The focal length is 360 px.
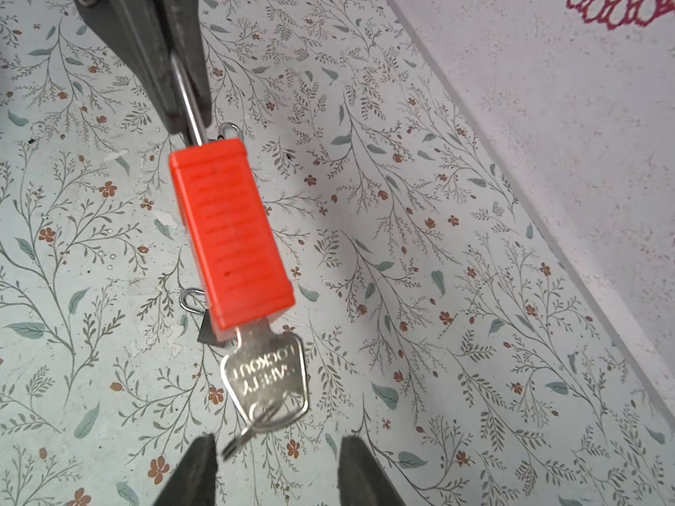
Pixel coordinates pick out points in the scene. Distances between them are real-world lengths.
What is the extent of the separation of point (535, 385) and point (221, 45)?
2.002 feet

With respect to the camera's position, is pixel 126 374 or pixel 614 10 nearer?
pixel 126 374

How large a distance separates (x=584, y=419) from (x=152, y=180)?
0.58 meters

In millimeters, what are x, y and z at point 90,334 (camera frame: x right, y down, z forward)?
(-238, 74, 307)

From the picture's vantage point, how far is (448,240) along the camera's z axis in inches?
20.52

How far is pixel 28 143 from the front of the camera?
0.35 m

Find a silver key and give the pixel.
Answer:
[264, 380]

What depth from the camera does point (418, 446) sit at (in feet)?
1.27

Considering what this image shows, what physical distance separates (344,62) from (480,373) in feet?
1.59

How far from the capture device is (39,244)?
319mm

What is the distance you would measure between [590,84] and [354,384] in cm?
50.0

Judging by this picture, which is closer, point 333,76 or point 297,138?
point 297,138

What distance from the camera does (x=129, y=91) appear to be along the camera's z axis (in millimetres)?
432

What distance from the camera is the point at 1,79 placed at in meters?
0.37

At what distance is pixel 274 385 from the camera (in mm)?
90

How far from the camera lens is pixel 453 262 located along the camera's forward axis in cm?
50.8

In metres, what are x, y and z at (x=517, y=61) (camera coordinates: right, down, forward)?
(0.275, -0.283, 0.614)

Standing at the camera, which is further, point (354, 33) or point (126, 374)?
point (354, 33)
